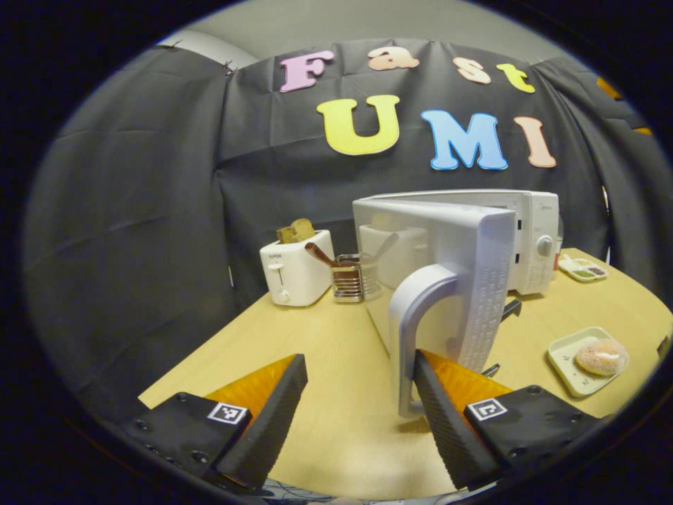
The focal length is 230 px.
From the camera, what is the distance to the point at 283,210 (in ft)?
2.891

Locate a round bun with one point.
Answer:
(600,356)

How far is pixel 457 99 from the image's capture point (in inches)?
26.20

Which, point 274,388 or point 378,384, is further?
point 378,384

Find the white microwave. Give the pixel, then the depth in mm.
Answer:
(530,238), 332 mm

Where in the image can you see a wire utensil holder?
[348,279]

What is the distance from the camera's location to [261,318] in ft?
1.690

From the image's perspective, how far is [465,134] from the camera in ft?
2.322

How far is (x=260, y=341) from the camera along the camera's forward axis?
0.421 meters

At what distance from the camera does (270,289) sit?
566mm

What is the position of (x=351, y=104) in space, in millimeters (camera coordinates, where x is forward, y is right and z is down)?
(768, 49, -721)

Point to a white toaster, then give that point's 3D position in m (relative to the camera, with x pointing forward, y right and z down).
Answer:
[295, 270], at (0.519, -0.097, 0.047)

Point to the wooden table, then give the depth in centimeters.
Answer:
(341, 421), 21.0 centimeters

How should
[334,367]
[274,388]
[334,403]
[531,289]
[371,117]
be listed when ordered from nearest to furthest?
1. [274,388]
2. [334,403]
3. [334,367]
4. [531,289]
5. [371,117]

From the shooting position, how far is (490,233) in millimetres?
97

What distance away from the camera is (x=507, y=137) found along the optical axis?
651mm

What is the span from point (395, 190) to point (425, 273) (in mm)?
774

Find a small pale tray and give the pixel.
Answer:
(565,365)

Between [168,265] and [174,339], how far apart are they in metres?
0.308

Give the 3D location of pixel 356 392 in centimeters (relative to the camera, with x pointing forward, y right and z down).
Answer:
(26.1, 2.4, 22.6)

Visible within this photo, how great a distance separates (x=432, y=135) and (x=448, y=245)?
890mm

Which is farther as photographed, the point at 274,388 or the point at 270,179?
the point at 270,179

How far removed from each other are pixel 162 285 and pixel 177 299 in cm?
8.4
